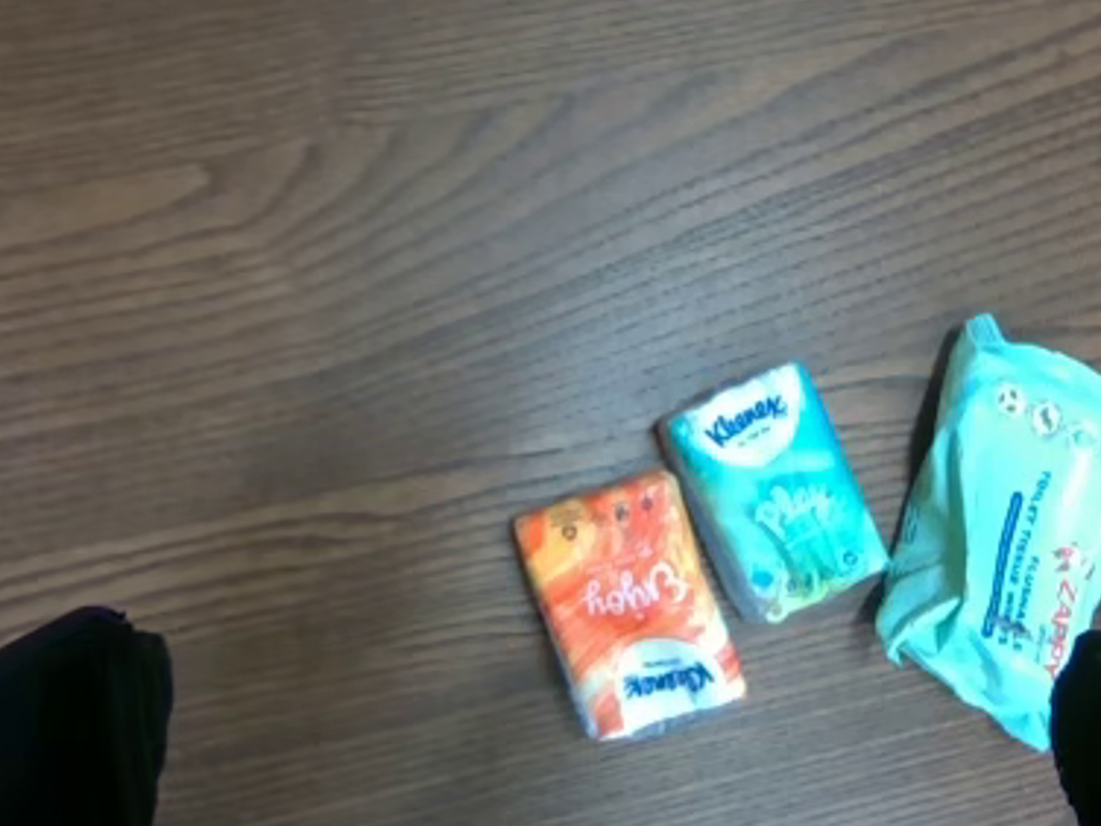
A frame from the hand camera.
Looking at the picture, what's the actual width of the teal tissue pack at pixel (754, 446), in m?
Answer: 0.051
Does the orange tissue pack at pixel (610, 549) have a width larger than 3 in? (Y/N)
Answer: N.
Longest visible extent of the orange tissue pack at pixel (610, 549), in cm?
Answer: 7.4
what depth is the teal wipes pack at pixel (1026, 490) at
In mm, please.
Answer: 315
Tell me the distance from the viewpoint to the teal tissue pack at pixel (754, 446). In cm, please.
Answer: 30.3
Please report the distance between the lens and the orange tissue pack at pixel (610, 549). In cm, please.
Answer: 29.3
